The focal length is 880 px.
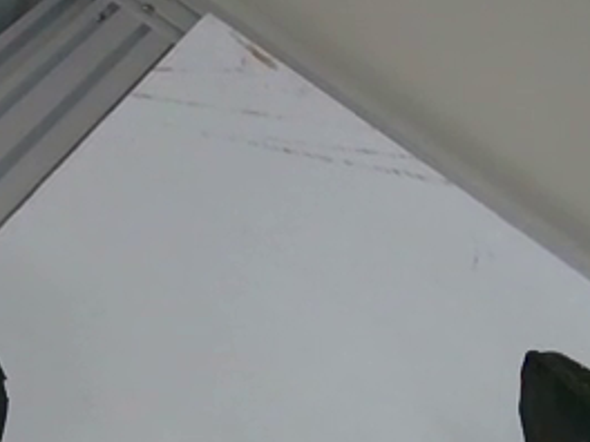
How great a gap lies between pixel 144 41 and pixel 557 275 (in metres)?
0.390

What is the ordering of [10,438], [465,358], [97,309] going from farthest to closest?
1. [465,358]
2. [97,309]
3. [10,438]

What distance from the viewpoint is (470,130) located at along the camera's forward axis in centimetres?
74.3

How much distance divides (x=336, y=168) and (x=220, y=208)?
11.7cm

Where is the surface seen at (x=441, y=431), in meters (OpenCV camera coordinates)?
(0.100, 0.145, 0.592)

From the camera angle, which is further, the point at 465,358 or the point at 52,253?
the point at 465,358

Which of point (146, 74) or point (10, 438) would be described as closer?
point (10, 438)

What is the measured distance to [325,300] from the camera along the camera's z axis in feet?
2.009

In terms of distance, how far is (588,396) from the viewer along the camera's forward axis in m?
0.117

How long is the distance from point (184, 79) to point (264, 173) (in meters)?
0.097

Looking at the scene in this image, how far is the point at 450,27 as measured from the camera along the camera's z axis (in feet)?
2.261

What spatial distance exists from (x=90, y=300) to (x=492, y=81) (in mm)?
366

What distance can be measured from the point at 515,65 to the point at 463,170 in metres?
0.108

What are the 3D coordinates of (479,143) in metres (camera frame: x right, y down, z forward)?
(0.157, -0.065, 0.750)

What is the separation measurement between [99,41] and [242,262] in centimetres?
21.8

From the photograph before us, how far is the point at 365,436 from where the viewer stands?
0.562m

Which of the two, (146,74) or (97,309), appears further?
(146,74)

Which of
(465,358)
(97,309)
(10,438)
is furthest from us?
(465,358)

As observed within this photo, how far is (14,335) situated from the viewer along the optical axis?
49.9 centimetres

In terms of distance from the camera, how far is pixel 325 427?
1.814 ft

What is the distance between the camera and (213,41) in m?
0.715

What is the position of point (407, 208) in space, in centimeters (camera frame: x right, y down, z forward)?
(9.0, -0.9, 70.2)

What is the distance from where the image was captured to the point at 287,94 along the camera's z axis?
0.716m
